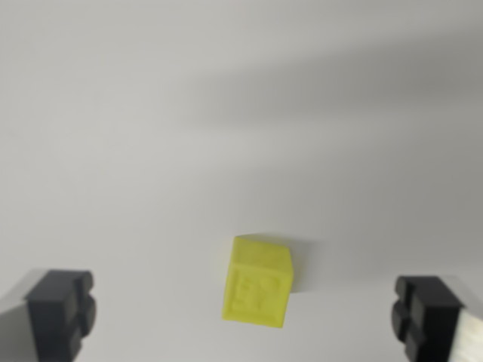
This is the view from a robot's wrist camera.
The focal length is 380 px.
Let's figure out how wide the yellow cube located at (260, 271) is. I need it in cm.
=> 5.5 cm
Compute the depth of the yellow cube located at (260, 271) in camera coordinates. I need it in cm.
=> 32.3 cm
